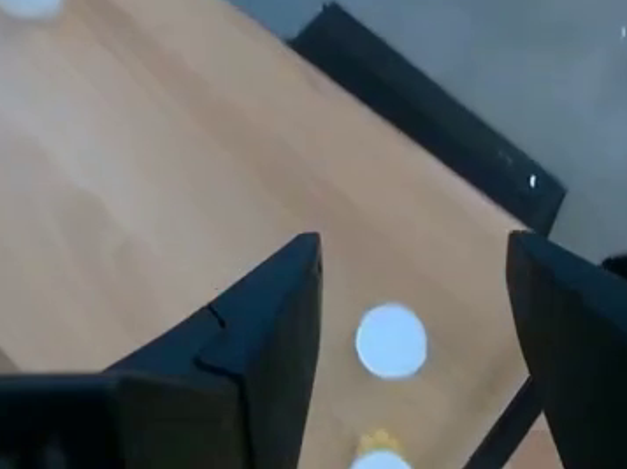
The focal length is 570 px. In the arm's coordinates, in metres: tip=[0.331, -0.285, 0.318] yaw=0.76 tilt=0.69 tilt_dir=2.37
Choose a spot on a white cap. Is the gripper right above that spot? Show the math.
White cap: pixel (390, 341)
Going straight down, the gripper lands at: (401, 311)
Error right in the image ~ -0.006 m
Error up in the image ~ -0.015 m
Image right, in the arm's axes = (cos(yaw), sin(yaw)) = (cos(0.76), sin(0.76)) = (0.725, 0.689)
Image up, in the arm's axes = (-sin(yaw), cos(yaw)) = (-0.689, 0.725)
Move = error right * image right + error up * image up = -0.006 * (0.725, 0.689) + (-0.015) * (-0.689, 0.725) = (0.006, -0.015) m
Goal = tip + move = (0.331, -0.285) + (0.006, -0.015) = (0.337, -0.300) m
Length of the move = sqrt(0.006**2 + (-0.015)**2) = 0.016 m
Lined up (within 0.02 m)? 0.016 < 0.02, so yes
